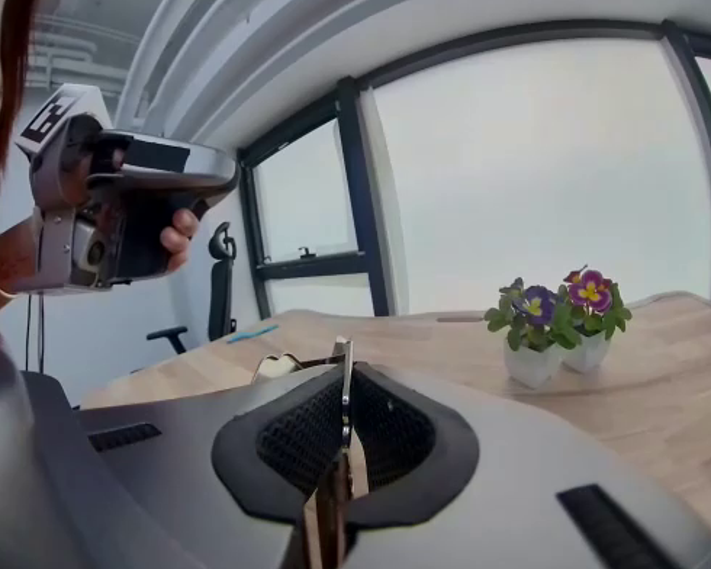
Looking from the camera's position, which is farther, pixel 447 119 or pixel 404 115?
pixel 404 115

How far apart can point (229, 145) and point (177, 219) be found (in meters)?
1.582

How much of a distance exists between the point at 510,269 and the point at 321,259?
894mm

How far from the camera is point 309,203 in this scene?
45.54 inches

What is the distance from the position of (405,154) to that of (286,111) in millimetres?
744

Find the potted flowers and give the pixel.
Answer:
[555,322]

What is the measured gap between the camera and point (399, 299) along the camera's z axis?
1.047m

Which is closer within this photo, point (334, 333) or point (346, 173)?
point (334, 333)

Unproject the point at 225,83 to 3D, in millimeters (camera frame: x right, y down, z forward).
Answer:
(-745, -1128, 820)

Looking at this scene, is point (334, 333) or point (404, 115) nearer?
point (334, 333)

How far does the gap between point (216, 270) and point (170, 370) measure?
0.683m

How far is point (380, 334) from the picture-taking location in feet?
1.850

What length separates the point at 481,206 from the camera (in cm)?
77.6

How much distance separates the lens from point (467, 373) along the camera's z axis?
33.9 centimetres

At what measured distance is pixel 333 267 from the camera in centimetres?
113.7

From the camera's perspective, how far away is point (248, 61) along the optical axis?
0.710 meters

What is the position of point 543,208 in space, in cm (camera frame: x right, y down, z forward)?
(71.8, -26.7, 65.4)

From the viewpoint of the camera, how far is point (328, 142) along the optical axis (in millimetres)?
990
